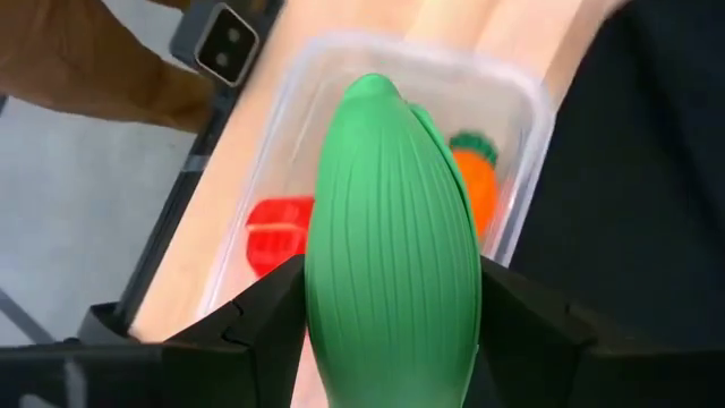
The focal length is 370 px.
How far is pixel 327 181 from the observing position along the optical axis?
8.6 cm

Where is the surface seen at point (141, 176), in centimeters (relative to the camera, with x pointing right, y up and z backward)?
(-63.6, 9.2, -107.8)

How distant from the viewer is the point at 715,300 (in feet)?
0.589

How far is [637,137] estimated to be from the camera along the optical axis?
196 mm

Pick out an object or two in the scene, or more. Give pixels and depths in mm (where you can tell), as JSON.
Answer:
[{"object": "orange toy carrot", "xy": [476, 194]}, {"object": "light green ribbed toy vegetable", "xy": [390, 227], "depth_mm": 77}, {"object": "red toy", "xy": [278, 231]}, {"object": "small clear plastic tub", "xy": [339, 62]}]

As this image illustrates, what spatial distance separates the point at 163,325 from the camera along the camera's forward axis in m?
0.273

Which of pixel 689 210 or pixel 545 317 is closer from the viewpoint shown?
pixel 545 317

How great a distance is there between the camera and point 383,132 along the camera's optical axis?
8.4 centimetres

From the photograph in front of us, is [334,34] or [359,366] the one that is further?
[334,34]

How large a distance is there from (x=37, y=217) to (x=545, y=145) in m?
1.528

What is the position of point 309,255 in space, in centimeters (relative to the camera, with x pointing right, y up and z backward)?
(-1.1, -1.1, -8.8)

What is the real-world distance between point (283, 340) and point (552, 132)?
0.197 meters

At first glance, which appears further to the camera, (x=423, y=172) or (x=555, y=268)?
(x=555, y=268)

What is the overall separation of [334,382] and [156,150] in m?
1.157

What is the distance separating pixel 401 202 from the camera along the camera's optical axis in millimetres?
78

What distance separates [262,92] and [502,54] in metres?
0.164

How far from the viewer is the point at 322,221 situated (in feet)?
0.281

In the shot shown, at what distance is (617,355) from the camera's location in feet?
0.179
